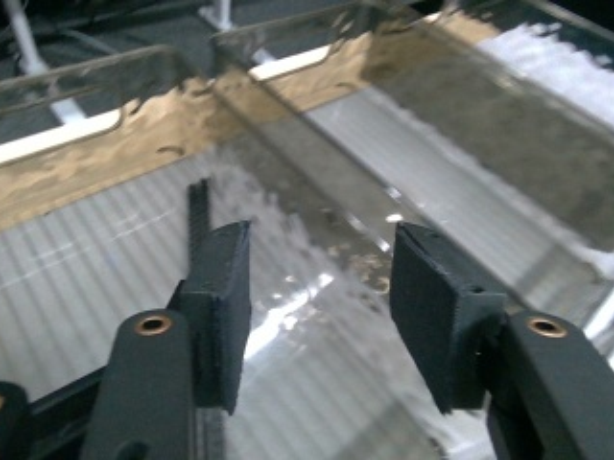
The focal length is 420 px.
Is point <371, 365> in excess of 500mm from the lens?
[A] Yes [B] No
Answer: B
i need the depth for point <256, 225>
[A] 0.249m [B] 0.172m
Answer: A
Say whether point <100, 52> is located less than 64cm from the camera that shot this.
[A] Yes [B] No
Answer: B
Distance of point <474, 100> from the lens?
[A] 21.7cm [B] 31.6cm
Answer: B
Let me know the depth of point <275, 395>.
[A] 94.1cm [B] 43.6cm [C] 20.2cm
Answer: C
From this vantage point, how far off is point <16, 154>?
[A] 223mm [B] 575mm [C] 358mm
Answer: A
